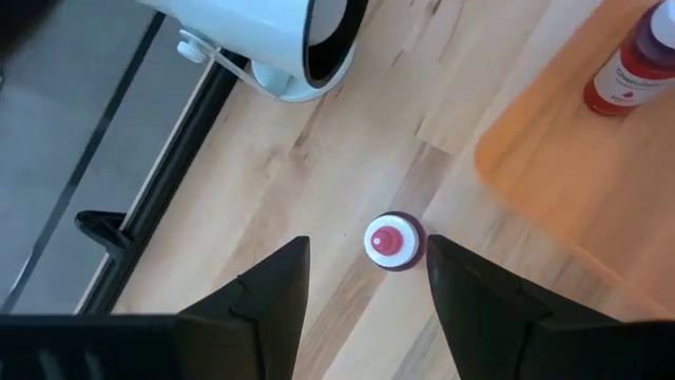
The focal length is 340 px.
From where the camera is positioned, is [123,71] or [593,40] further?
[123,71]

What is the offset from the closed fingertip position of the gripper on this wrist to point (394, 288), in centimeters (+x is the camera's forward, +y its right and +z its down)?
(15.6, 3.3, 5.5)

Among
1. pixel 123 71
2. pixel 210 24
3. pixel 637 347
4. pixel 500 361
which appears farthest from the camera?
pixel 123 71

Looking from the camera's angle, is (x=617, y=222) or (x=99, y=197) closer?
(x=617, y=222)

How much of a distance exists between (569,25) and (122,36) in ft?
6.648

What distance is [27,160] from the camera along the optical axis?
170.8 cm

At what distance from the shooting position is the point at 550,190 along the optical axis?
23.8 centimetres

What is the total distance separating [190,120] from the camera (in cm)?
34.0

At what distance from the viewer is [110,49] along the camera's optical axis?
5.575ft

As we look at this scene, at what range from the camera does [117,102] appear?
1.726m

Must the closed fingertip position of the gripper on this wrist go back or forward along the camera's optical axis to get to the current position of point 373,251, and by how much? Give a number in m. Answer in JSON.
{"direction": "forward", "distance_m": 0.067}

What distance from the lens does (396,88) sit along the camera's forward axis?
0.288m

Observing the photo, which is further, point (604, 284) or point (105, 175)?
point (105, 175)

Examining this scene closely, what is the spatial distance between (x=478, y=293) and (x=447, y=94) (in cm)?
23.1

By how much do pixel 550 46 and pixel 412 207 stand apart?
15.6 centimetres

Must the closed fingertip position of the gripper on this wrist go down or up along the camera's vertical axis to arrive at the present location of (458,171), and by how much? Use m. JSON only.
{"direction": "up", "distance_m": 0.036}

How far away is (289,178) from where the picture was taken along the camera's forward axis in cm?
31.1

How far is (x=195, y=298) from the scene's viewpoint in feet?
1.079

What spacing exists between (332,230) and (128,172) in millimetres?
1695

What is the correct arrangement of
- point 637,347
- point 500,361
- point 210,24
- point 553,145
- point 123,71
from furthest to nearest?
point 123,71 > point 553,145 > point 210,24 > point 500,361 > point 637,347

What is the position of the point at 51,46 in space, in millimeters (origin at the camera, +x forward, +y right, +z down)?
(1783, -1522, -772)

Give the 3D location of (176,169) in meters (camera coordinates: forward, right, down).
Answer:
(0.344, -0.165, -0.024)

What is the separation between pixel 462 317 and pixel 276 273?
4.5 centimetres

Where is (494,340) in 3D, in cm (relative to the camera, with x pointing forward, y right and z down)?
(6.7, 3.1, 2.9)

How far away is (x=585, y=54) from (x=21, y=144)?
2.338 m

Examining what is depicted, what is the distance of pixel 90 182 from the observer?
171.9cm

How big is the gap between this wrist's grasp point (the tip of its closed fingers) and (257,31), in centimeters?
15.0
